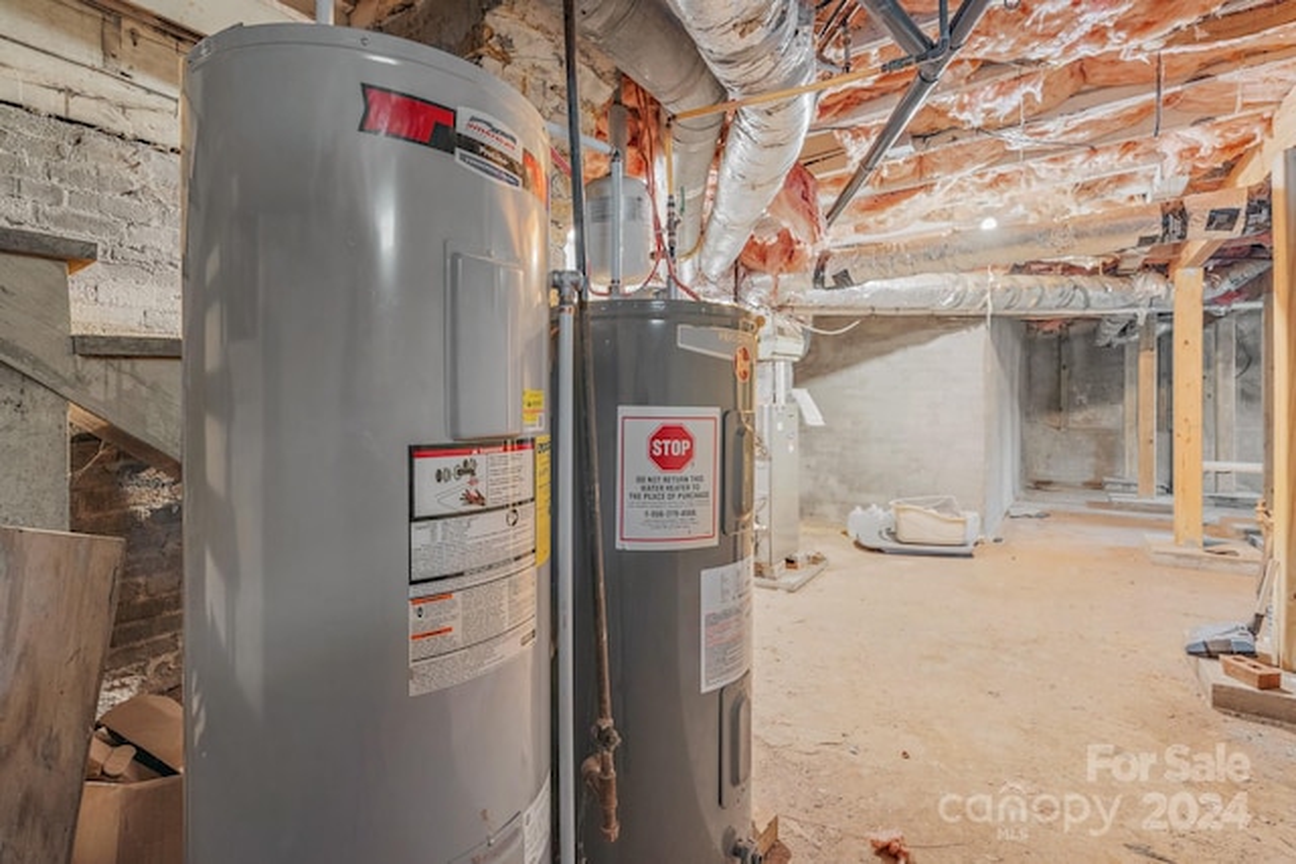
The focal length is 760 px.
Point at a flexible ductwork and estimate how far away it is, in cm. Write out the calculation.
Pixel: (1056, 239)
Endpoints: (817, 272), (1266, 207)
Apparent size = √((1266 − 817)² + (272 − 207)²) = 454 px
Real size ≈ 253.8 cm
Distance = focal length × real size / apparent size = 760 × 253.8 / 454 = 424.9 cm
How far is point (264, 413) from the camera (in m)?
1.226
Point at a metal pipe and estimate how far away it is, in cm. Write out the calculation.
Pixel: (600, 599)
Endpoints: (584, 300), (608, 838)
Apparent size = √((608 − 584)² + (838 − 300)²) = 539 px
Real size ≈ 118.7 cm
Distance = focal length × real size / apparent size = 760 × 118.7 / 539 = 167.4 cm
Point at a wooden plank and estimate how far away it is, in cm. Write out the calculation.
Pixel: (1286, 405)
Endpoints: (1282, 154), (1286, 668)
Apparent size = √((1286 − 1282)² + (668 − 154)²) = 514 px
Real size ≈ 217.7 cm
Distance = focal length × real size / apparent size = 760 × 217.7 / 514 = 321.9 cm
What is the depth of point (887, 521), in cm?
638.3
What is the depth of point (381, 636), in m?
1.248
